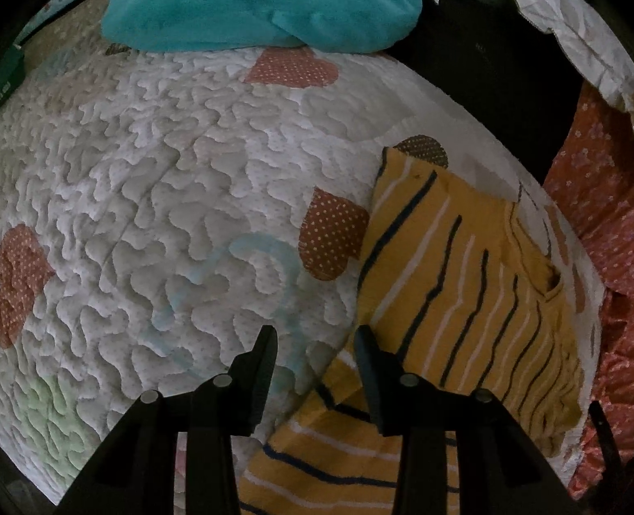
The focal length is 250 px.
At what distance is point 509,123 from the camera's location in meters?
0.272

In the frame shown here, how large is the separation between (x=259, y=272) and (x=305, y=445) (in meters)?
0.102

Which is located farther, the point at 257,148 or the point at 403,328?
the point at 257,148

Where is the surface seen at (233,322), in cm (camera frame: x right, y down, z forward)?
(-4.6, 3.6, 13.1)

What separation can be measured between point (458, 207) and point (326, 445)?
195 mm

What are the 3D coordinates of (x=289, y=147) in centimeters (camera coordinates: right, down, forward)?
(-2.0, -8.2, 17.5)

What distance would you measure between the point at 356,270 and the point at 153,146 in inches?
6.71

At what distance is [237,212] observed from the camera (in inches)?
5.93

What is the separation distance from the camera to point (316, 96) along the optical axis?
196 millimetres

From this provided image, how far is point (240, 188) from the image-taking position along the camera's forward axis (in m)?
0.155

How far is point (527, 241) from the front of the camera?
0.210m

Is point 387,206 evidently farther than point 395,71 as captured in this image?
No

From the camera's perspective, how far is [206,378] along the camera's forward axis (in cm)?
11.7

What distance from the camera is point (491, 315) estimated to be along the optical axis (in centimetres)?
16.7

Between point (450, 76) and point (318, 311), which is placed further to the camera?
point (450, 76)

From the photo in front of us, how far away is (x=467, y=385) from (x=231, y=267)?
18.8 centimetres

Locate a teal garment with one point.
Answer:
[257,19]

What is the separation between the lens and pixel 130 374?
0.101m
